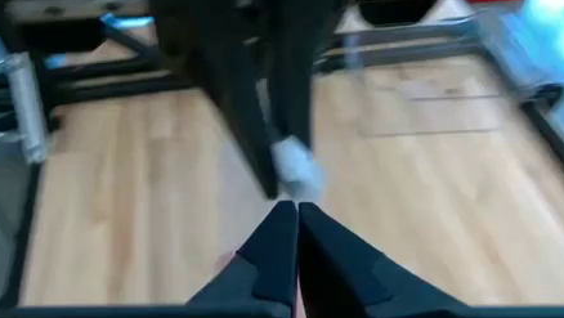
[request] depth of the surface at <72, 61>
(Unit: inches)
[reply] Roughly 27 inches.
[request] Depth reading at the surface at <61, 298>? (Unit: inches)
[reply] Roughly 18 inches.
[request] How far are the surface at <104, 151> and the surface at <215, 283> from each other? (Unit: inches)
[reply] Roughly 23 inches.
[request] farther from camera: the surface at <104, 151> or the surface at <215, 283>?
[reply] The surface at <104, 151>.
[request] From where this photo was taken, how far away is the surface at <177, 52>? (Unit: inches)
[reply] Roughly 6 inches.
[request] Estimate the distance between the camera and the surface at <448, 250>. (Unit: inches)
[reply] Roughly 21 inches.
